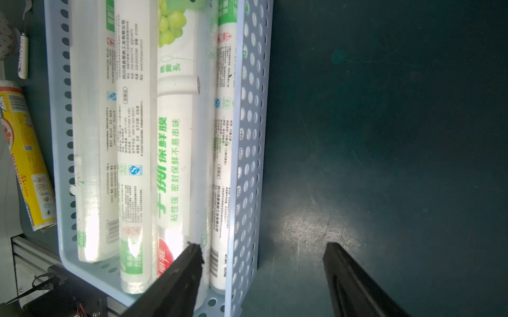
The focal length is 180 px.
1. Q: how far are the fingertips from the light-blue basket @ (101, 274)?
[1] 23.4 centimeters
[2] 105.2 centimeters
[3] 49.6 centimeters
[1] 23.4 centimeters
